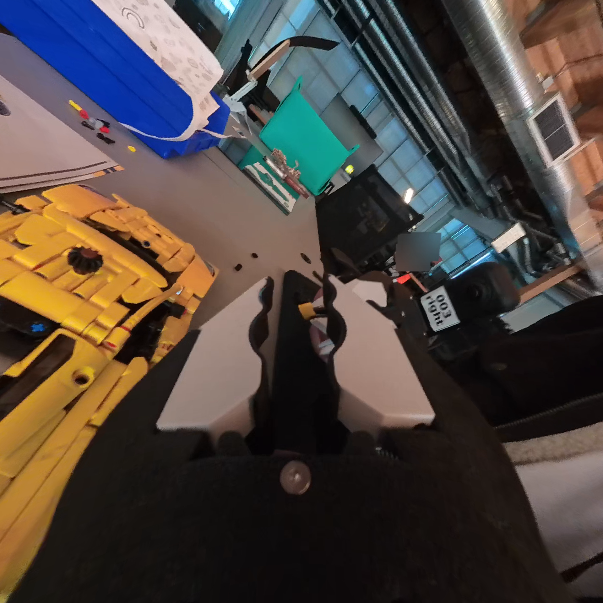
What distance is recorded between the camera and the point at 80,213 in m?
0.173

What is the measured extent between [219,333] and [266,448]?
16.6 cm

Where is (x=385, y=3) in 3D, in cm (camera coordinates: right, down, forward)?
(124.4, -442.6, 375.9)

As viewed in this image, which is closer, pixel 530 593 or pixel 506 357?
pixel 530 593

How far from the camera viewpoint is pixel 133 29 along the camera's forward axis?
1.262ft

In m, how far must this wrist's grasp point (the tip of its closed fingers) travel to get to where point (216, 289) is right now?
0.181

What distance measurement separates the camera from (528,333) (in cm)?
31.4

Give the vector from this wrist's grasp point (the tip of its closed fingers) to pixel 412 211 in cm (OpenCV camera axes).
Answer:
(52.6, -41.1, 104.7)

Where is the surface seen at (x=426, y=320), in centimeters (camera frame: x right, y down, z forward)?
(13.2, 2.0, 26.8)

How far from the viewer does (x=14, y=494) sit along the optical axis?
84 mm

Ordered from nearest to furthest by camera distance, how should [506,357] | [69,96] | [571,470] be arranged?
[571,470], [506,357], [69,96]

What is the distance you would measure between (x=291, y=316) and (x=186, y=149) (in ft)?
1.027

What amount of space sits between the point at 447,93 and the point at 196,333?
577.7 cm

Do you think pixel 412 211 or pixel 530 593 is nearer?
pixel 530 593

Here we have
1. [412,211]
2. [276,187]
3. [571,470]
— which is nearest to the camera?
[571,470]

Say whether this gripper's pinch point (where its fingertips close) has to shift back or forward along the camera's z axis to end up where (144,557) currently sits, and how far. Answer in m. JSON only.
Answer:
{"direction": "back", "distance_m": 0.112}

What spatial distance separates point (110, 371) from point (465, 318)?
267 millimetres

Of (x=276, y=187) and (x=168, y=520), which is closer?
(x=168, y=520)

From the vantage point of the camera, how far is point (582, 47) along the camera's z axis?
8.670ft

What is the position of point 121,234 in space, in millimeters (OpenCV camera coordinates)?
(-141, -53, 198)

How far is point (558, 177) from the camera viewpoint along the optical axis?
3.088 metres

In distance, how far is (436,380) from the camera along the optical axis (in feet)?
0.244

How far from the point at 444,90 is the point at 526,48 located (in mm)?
1487

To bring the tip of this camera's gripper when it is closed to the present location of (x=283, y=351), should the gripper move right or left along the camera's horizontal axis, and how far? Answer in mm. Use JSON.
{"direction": "left", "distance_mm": 21}

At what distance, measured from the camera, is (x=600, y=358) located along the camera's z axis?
9.65 inches

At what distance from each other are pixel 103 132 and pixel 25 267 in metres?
0.334

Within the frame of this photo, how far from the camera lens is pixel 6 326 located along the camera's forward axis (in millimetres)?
96
